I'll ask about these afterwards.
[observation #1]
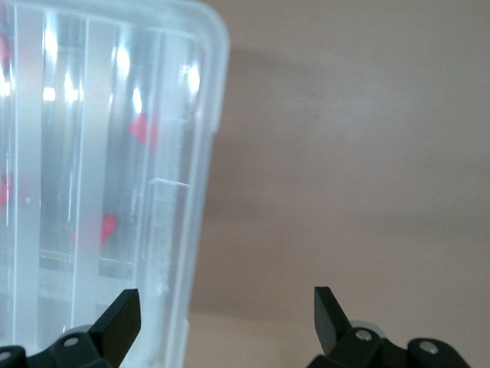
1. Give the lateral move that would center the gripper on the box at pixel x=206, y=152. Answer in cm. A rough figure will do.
5 centimeters to the left.
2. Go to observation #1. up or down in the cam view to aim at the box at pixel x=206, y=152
Up.
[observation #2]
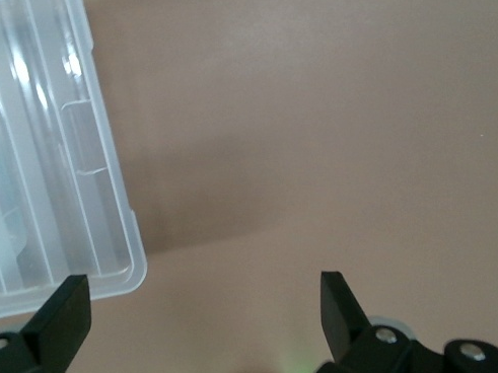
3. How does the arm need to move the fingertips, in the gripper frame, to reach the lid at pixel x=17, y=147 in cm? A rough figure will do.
24 centimeters to the left / 1 centimeter up / 31 centimeters forward.
